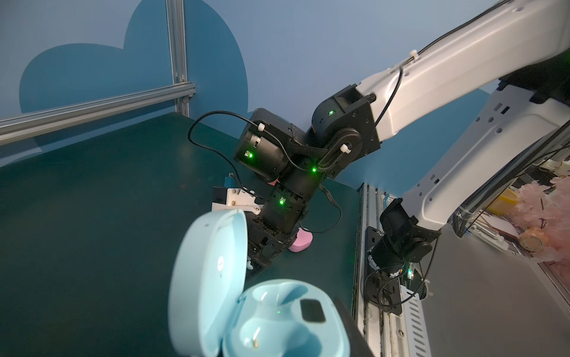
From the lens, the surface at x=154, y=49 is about 21.9 in away.
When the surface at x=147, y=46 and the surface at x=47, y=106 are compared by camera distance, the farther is the surface at x=147, y=46.
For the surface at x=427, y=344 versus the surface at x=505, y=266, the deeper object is the surface at x=505, y=266.
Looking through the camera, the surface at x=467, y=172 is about 11.2 in away.
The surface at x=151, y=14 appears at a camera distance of 20.3 in.
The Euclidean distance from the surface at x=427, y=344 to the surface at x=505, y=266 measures 17.3 in.
